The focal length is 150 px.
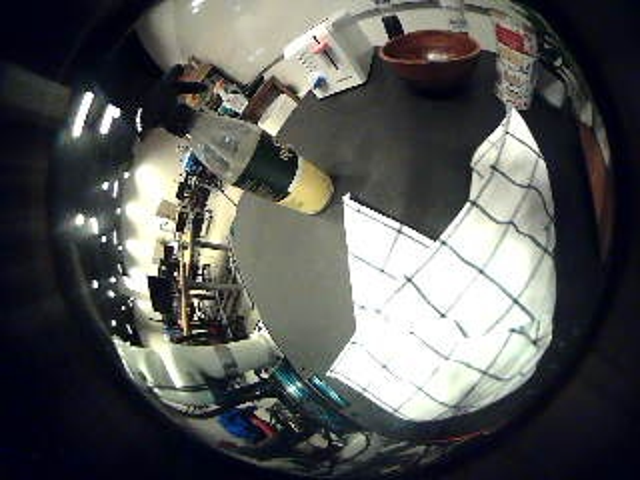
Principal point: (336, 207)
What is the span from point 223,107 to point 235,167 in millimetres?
1362

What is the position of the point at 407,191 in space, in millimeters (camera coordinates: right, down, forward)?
(90, -18, 195)

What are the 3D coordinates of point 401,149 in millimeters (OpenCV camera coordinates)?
(93, -86, 218)

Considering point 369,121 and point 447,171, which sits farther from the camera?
point 369,121

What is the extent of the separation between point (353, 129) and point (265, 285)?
1.264 feet

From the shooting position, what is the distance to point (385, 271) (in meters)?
0.169

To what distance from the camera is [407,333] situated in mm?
121

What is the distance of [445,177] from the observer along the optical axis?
0.172 metres

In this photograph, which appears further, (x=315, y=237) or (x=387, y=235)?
(x=315, y=237)

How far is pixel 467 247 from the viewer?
0.400 feet

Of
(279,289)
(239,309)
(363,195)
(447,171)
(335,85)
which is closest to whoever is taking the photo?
(447,171)

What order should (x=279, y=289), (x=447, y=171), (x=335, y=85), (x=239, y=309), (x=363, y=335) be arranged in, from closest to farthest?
(x=363, y=335)
(x=447, y=171)
(x=279, y=289)
(x=335, y=85)
(x=239, y=309)

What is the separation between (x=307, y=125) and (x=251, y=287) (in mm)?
456

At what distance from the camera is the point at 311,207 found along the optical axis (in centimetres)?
22.9

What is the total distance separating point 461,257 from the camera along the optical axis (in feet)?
0.401

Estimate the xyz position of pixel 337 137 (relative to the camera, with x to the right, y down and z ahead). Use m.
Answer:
(-0.010, -0.141, 0.300)

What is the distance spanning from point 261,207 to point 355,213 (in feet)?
0.976

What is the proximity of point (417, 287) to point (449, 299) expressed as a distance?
37mm

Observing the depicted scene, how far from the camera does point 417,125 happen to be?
0.213 metres

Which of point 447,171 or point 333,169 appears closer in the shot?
point 447,171

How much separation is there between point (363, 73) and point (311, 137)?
0.690ft

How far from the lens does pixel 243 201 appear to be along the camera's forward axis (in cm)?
45.7

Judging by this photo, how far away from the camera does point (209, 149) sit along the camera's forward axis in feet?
0.353
